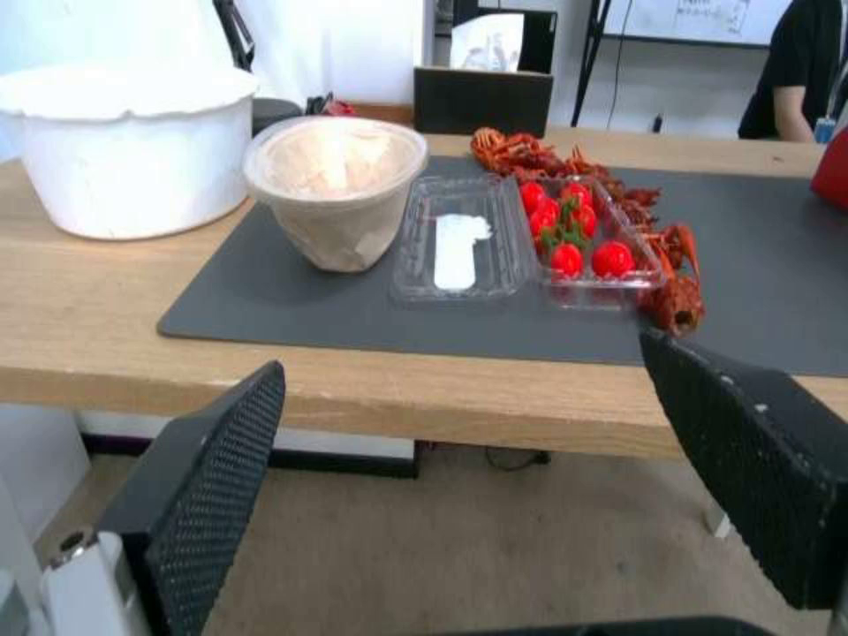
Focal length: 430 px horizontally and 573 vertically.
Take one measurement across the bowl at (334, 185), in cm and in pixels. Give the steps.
True size ≈ 12.9 cm
Opposite edges: (247, 149), (402, 214)
Size in the image = √((402 − 247)² + (214 − 149)²) = 168 px
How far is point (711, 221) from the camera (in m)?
0.483
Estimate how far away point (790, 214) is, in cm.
51.2
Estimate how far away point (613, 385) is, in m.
0.271
